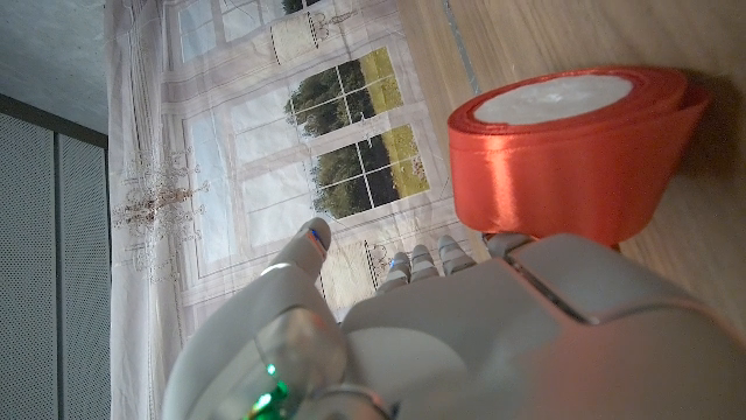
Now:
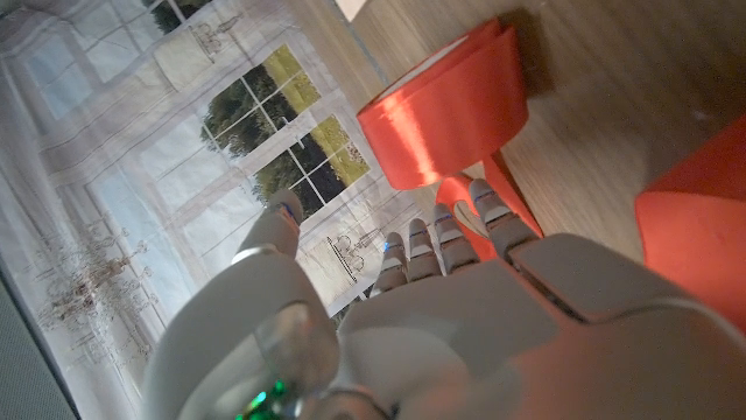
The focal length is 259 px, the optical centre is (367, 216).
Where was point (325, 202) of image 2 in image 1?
[374, 205]
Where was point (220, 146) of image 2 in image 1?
[298, 121]
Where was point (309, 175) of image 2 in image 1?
[367, 174]
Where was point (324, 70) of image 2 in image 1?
[414, 80]
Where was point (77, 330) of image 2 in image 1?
[134, 236]
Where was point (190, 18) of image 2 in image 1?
[311, 5]
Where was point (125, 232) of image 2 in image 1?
[197, 169]
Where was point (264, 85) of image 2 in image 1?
[353, 79]
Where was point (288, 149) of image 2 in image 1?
[356, 144]
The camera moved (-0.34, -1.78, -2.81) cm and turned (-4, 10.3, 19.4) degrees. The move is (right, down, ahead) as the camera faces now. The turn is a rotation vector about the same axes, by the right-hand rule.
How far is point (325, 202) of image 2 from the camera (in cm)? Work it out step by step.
Same point in image 1: (374, 205)
Lens distortion: small
With the camera's turn undone = (374, 205) rotated by (4, -10.3, -19.4) degrees = (321, 193)
Disparity in y = 193 - 202 = -9 px, too small to triangulate
Estimated depth ≈ 57.6 cm
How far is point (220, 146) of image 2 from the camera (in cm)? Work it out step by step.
Same point in image 1: (298, 121)
Lens distortion: small, but non-square pixels can throw off triangulation
Estimated depth ≈ 59.2 cm
